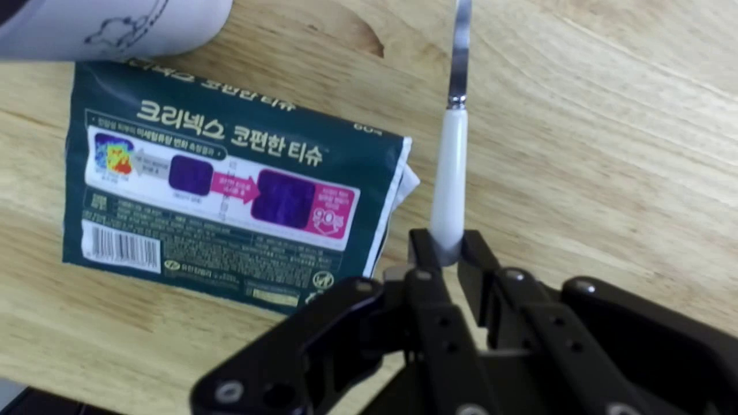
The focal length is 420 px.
Prompt: If both were moved onto an empty tray, which would take up less of its surface, the white handle or the dark green packet located at x=234, y=188? Answer in JSON.
Response: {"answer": "the white handle"}

Prompt: If you packed items into a bag while scanning the picture left to right, would the white handle go in after the dark green packet located at x=234, y=188? Answer in JSON.
Response: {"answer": "yes"}

Prompt: Which is nearer the right edge of the frame, the white handle or the dark green packet located at x=234, y=188? Answer in JSON.
Response: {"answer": "the white handle"}

Prompt: Which half of the frame is the better place to drop a tool that must not touch the cup, left or right? Answer in JSON.
Response: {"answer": "right"}

Prompt: If the cup were shoved to the right across the picture, would it head toward the edge or the middle? Answer in JSON.
Response: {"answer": "the middle"}

Prompt: If pixel size alone were used to judge real size, would that method overestimate or underestimate the dark green packet located at x=234, y=188 relative to the cup? Answer in JSON.
Response: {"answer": "underestimate"}

